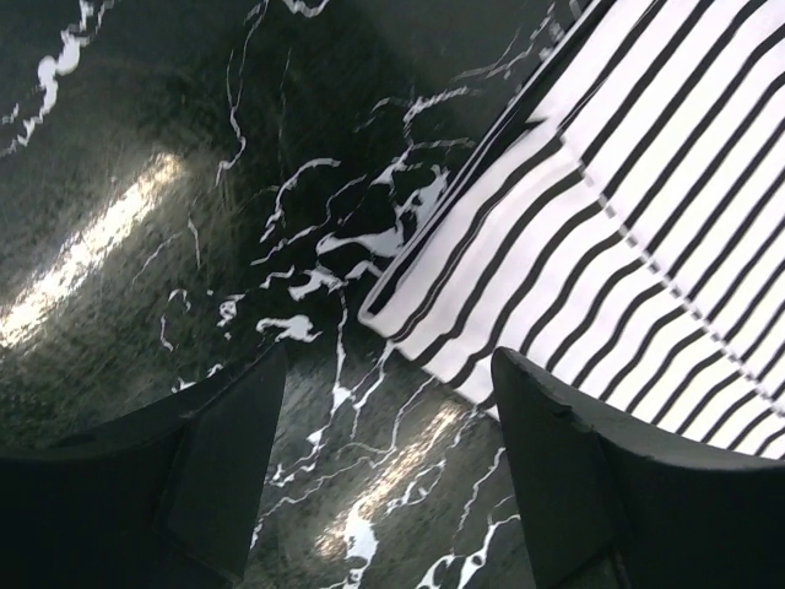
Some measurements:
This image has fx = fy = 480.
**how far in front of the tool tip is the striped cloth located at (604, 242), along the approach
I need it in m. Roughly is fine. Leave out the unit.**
0.08

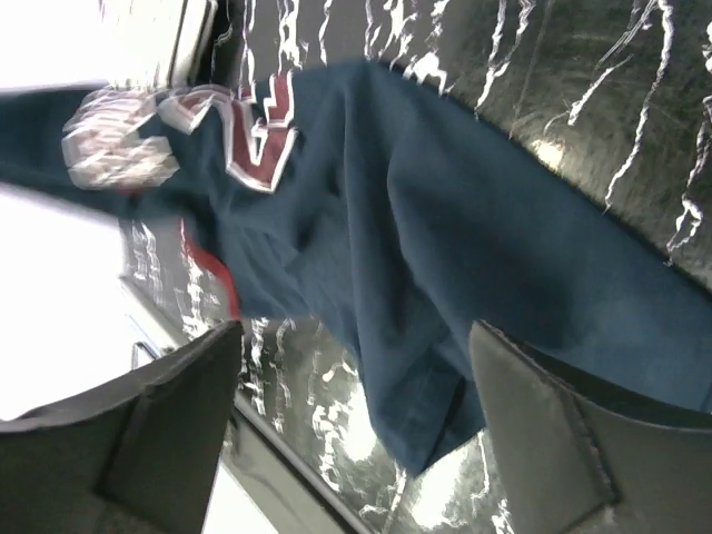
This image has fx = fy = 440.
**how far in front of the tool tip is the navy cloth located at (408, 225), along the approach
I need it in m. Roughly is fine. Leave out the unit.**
0.10

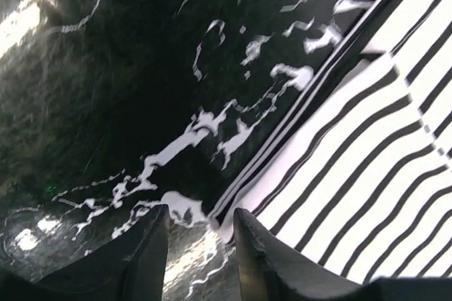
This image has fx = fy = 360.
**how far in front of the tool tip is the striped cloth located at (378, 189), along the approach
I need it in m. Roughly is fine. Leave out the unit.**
0.03

